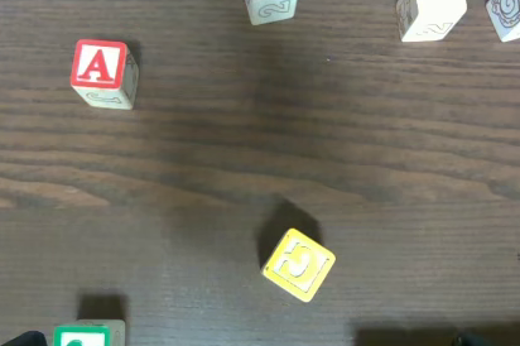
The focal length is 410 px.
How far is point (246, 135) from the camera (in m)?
0.264
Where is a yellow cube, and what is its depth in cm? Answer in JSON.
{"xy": [298, 265], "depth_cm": 22.2}
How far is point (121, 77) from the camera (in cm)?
23.7
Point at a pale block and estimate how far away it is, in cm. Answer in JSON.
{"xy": [433, 6], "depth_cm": 24.5}
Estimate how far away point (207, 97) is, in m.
0.268
